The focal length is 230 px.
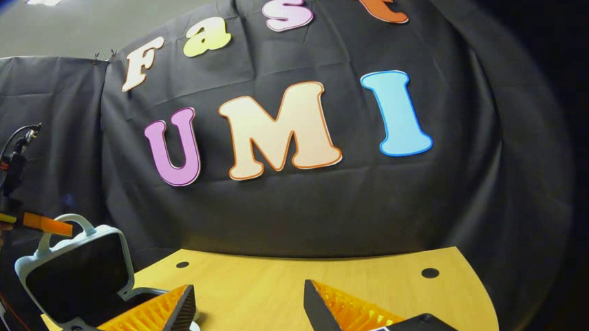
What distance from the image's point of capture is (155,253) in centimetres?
76.3

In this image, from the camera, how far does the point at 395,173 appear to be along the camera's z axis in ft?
2.01

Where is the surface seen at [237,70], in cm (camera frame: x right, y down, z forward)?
(-18.4, -39.2, 70.7)

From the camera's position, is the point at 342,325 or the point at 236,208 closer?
the point at 342,325

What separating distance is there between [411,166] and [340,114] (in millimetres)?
278

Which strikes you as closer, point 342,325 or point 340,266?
point 342,325

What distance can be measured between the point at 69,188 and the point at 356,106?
1207 mm

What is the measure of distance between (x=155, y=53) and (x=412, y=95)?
1107 millimetres

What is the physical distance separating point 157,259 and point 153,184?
400 millimetres

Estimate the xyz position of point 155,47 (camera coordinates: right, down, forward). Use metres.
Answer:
(-0.630, -0.713, 0.795)

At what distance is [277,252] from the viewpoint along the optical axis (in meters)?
0.67

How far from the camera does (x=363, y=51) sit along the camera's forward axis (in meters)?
0.65

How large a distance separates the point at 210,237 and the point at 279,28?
0.93 meters

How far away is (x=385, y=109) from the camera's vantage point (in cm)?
62.8

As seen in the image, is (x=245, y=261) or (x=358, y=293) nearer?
(x=358, y=293)

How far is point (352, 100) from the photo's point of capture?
0.65 metres

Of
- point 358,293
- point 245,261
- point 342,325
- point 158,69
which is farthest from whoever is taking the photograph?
point 158,69

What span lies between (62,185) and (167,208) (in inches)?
21.63

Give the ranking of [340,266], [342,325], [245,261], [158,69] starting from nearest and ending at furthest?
[342,325]
[340,266]
[245,261]
[158,69]

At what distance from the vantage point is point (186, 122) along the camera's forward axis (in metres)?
0.70

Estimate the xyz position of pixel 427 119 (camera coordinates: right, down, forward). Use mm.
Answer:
(435, -177, 604)

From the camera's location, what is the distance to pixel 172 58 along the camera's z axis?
2.510 feet

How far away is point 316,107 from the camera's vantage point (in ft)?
2.17
